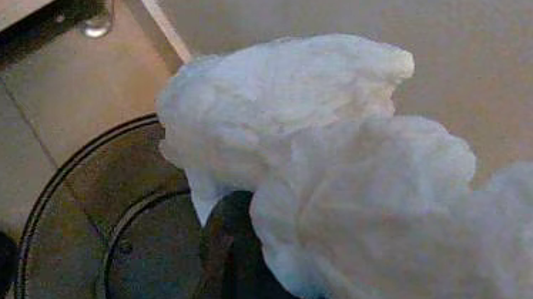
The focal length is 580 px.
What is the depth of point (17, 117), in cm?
66.2
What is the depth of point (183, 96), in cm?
9.0
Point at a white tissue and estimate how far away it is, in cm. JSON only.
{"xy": [227, 106], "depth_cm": 8.3}
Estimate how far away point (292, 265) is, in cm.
6.5
